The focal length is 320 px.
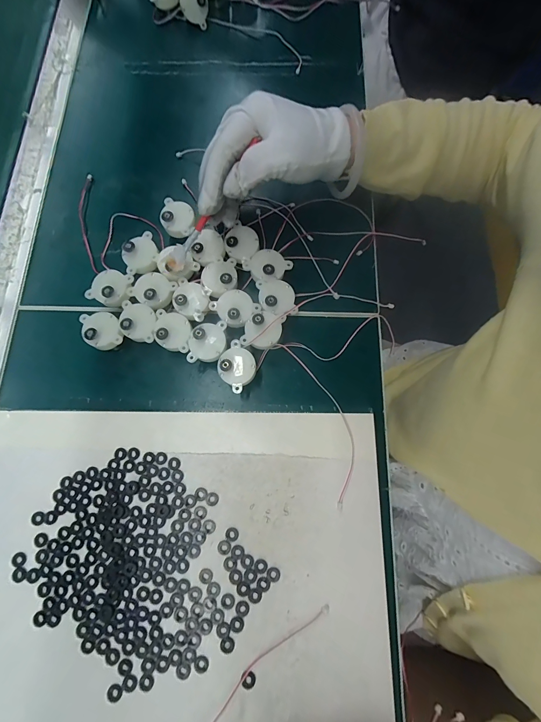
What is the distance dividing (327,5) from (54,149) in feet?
1.188

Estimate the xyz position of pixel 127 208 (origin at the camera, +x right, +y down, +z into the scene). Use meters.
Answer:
(-0.149, -0.159, 0.337)

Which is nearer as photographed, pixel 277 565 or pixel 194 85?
pixel 277 565

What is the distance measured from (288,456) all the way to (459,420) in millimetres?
134

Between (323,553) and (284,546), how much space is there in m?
0.031

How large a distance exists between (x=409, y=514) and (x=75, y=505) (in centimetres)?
29.6

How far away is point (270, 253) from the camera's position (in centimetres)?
30.0

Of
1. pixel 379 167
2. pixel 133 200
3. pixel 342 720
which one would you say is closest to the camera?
pixel 342 720

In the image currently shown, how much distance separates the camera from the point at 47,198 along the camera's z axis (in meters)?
0.341

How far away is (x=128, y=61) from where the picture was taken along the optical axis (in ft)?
1.289

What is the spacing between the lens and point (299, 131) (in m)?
0.242

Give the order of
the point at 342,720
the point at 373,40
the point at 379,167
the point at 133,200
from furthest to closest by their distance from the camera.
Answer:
the point at 373,40
the point at 133,200
the point at 379,167
the point at 342,720

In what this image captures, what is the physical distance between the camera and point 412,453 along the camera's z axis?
27.2 cm

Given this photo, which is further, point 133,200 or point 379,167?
point 133,200

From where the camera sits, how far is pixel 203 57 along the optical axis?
38.6 cm

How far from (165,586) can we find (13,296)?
0.299 m

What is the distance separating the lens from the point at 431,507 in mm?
261

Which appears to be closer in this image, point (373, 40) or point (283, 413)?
point (283, 413)

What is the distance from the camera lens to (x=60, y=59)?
386 mm

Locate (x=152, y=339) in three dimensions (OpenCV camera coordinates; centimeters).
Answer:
(-10.2, -1.9, 28.0)

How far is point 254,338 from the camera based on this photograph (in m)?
0.280

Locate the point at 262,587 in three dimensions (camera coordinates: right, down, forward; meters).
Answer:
(-0.007, 0.177, 0.253)

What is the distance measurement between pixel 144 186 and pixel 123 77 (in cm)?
15.7
